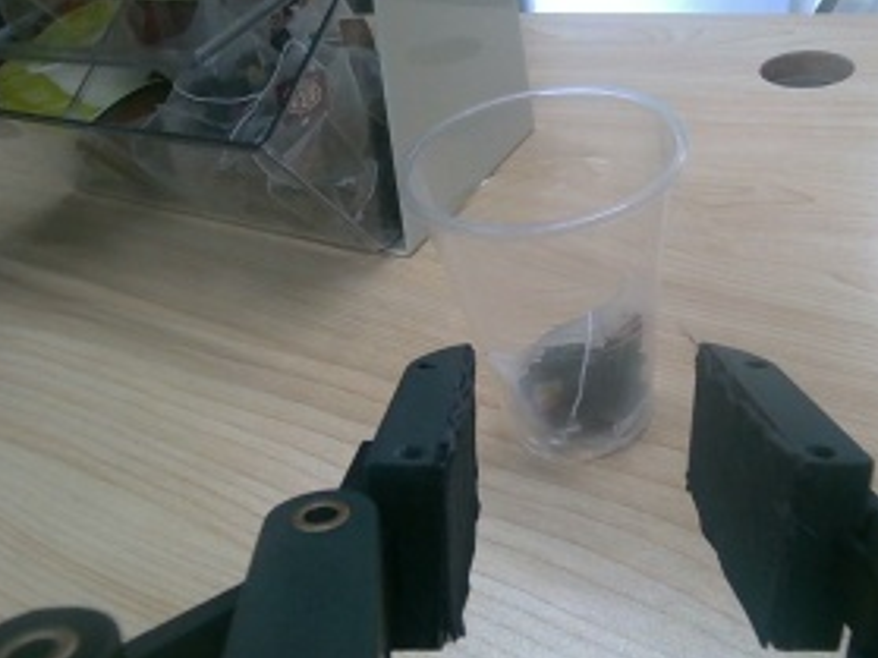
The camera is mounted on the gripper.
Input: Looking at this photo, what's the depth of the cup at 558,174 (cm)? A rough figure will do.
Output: 21 centimetres.
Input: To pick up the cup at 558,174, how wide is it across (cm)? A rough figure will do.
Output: 5 centimetres.
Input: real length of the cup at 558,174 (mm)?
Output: 93 millimetres.
